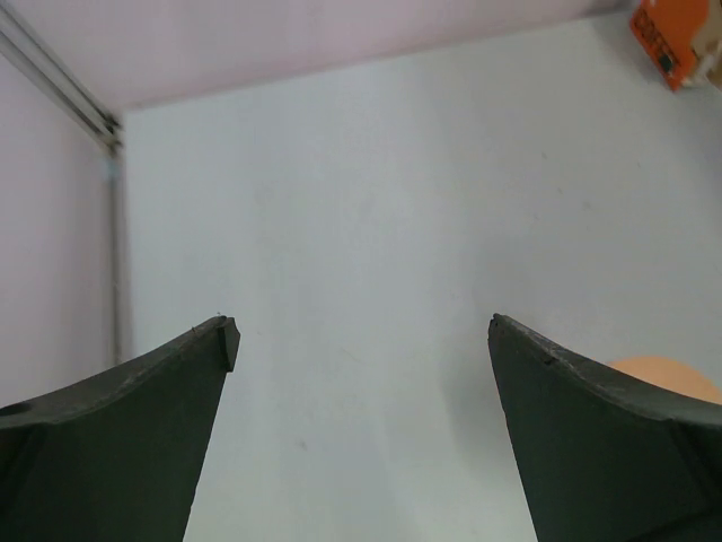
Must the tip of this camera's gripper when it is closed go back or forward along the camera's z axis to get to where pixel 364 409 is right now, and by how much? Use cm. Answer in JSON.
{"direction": "forward", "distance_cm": 30.9}

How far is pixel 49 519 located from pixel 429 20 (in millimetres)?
633

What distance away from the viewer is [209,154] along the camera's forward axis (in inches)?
22.27

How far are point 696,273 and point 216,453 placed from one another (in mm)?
556

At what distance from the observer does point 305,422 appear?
457mm

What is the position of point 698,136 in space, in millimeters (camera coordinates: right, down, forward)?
(412, -171, 539)

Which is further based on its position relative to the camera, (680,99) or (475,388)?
(680,99)

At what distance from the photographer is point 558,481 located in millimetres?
100

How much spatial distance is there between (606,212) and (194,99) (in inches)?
21.51

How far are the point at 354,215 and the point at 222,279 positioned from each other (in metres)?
0.17

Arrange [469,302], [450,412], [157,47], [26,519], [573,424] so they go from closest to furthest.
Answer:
[26,519] → [573,424] → [450,412] → [469,302] → [157,47]

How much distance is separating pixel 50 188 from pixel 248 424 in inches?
14.05

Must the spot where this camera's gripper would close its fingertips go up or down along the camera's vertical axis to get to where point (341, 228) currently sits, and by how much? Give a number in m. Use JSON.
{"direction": "up", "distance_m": 0.072}

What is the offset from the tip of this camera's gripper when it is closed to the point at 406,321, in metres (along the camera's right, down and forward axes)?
(0.048, 0.034, 0.335)

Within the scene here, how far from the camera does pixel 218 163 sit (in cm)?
56.1

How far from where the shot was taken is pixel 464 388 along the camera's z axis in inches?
18.10

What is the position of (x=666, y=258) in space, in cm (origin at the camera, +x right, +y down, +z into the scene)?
(34.0, -1.8, 49.3)

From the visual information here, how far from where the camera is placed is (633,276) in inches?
19.22

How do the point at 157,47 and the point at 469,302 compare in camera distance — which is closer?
the point at 469,302

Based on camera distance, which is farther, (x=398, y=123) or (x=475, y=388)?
(x=398, y=123)

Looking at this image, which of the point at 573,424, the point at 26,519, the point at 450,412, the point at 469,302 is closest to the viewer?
the point at 26,519

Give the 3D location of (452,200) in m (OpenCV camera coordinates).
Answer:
(0.105, -0.088, 0.527)

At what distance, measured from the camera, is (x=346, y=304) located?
0.49 m

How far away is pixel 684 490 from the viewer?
62 mm

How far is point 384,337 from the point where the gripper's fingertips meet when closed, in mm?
336

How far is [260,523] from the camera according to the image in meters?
0.43

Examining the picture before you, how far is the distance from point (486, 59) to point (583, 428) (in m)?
0.60
